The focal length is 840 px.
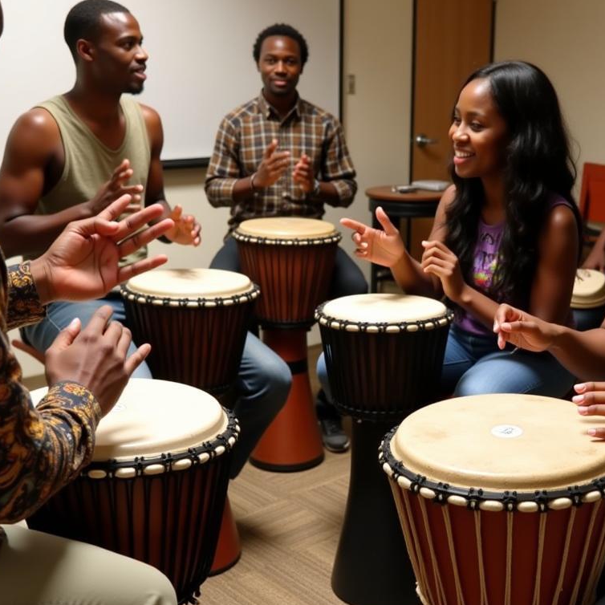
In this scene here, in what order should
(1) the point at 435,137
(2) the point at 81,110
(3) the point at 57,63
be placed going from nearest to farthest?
(2) the point at 81,110, (3) the point at 57,63, (1) the point at 435,137

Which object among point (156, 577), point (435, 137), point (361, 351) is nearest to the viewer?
point (156, 577)

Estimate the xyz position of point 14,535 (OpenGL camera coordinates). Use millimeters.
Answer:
(-434, -351, -1263)

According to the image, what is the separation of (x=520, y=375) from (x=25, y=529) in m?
1.44

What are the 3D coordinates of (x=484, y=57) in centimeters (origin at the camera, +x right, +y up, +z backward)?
(127, 172, -590)

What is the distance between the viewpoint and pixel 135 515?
1.49 metres

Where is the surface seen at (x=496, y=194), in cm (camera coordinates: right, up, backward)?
(57, 32, -248)

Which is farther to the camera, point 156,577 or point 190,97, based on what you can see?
point 190,97

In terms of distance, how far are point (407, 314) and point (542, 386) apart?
0.44 m

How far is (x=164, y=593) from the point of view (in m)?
1.25

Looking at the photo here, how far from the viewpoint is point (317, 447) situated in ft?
10.8

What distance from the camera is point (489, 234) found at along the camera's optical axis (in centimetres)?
248

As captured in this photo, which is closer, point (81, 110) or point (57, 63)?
point (81, 110)

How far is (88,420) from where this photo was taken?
4.05 feet

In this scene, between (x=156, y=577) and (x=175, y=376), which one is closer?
(x=156, y=577)

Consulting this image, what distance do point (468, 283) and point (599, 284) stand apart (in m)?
0.81

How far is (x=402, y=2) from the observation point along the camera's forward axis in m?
5.20

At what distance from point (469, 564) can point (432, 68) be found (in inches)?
180

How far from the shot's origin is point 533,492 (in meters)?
1.35

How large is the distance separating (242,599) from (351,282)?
1427 mm

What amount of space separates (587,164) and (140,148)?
334cm

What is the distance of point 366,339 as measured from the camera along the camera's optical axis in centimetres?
225

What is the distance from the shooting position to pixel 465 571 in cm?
146
